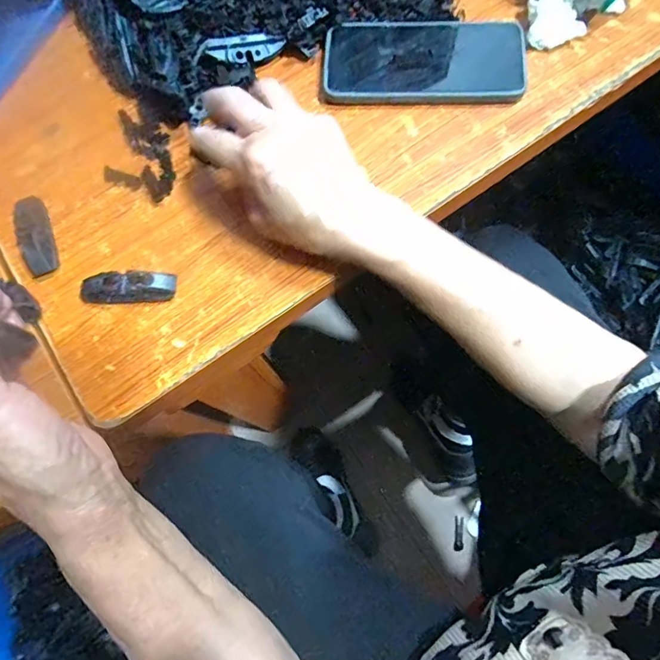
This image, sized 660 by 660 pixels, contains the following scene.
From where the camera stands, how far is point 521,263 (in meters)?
0.749

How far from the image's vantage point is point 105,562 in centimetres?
23.6

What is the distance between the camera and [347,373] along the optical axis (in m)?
0.897

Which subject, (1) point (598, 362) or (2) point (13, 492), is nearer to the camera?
(2) point (13, 492)

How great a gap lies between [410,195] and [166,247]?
0.198m

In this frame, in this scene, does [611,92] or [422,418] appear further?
[422,418]

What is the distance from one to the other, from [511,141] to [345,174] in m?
0.150

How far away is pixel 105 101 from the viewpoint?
43.0 cm

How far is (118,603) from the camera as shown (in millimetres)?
243

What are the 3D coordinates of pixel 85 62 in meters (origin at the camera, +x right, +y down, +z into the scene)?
(-0.230, -0.250, 0.445)

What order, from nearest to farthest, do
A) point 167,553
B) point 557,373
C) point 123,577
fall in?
point 123,577, point 167,553, point 557,373

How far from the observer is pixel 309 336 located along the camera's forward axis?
2.938ft

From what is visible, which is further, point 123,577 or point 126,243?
point 126,243

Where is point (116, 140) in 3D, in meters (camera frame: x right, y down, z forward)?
(-0.188, -0.167, 0.417)

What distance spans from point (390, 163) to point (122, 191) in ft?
0.741

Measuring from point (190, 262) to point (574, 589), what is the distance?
33.2cm

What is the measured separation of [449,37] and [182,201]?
26.3 centimetres

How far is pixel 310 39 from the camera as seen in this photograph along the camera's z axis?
1.338 feet

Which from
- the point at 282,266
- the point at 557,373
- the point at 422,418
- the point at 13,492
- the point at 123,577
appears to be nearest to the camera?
the point at 13,492

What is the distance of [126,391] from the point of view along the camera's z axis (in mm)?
343

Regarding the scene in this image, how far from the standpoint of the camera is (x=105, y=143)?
0.418 meters

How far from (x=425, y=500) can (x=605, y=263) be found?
0.497 m

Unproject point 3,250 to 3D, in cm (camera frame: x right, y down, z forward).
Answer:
(-26.8, -6.5, 39.0)
